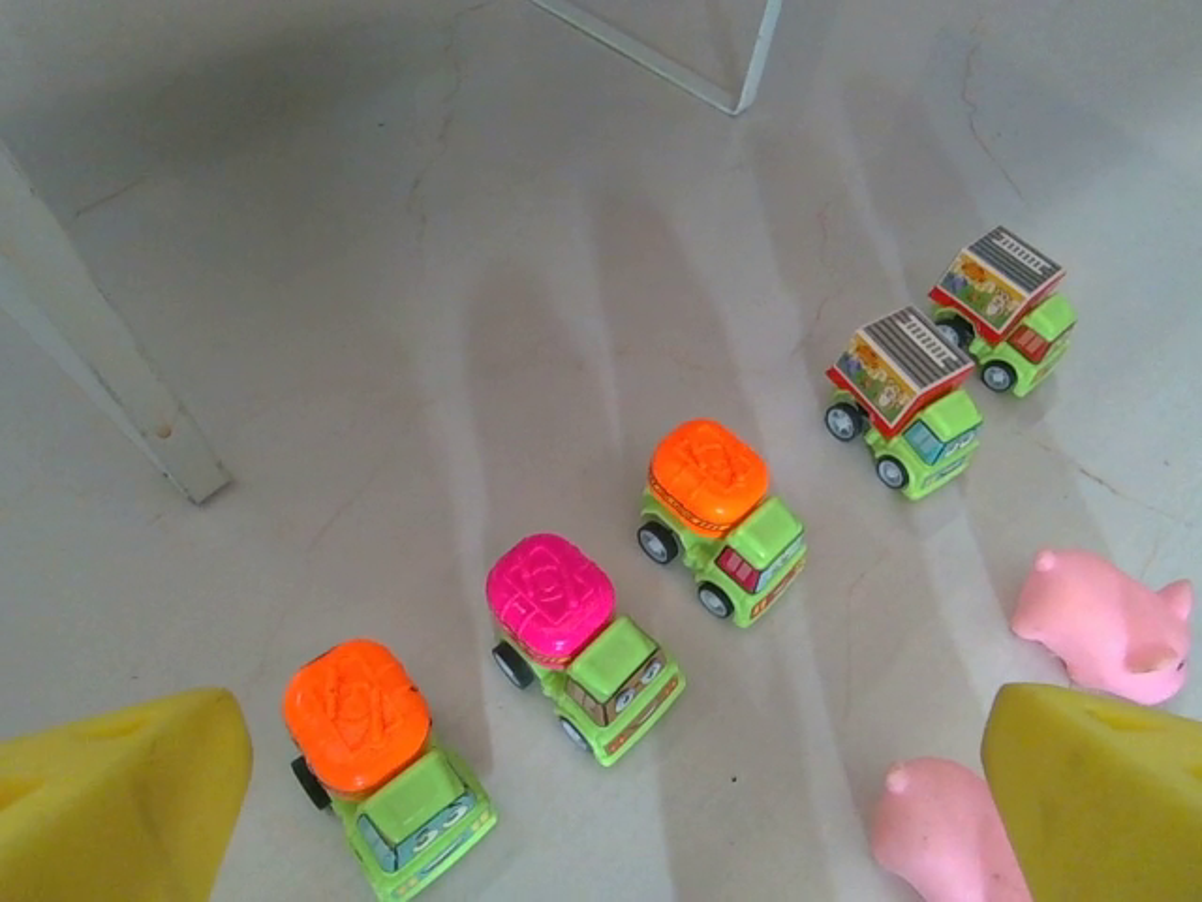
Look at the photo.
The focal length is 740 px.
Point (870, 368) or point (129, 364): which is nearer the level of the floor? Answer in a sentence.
It's point (870, 368).
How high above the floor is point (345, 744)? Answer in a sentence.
It's 3.6cm up.
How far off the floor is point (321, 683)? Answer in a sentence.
Its height is 3.5cm.
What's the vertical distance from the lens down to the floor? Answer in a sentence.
It's 19.5cm up.
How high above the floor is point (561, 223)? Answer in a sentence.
Its height is 0.0cm.
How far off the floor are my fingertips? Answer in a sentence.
I'd estimate 9.8cm.
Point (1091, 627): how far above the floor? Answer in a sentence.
It's 2.1cm up.
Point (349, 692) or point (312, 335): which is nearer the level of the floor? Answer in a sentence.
Point (312, 335) is lower.
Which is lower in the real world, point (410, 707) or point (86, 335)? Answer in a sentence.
It's point (410, 707).
